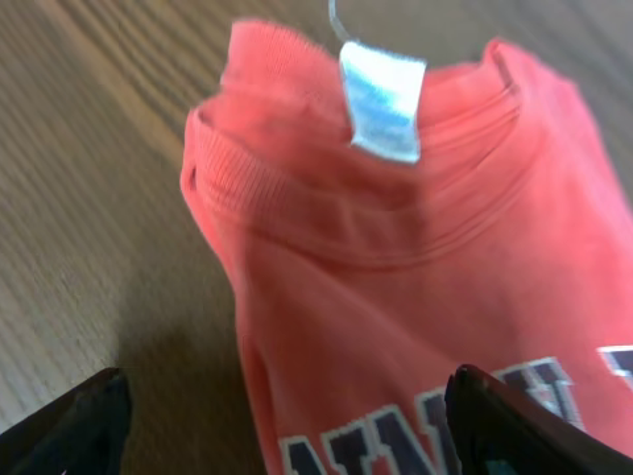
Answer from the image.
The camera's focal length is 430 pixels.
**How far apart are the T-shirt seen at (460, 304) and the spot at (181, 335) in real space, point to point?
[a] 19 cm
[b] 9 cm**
b

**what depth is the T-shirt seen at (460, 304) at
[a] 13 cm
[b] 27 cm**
a

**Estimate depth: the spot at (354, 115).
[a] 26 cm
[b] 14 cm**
b

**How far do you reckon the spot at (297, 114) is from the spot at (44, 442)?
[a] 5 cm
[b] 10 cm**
b

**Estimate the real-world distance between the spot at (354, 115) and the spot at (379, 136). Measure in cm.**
1 cm

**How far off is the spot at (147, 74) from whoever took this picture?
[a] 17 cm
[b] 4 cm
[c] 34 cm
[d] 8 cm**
a

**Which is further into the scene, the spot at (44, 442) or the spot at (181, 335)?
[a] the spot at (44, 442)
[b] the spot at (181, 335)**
b

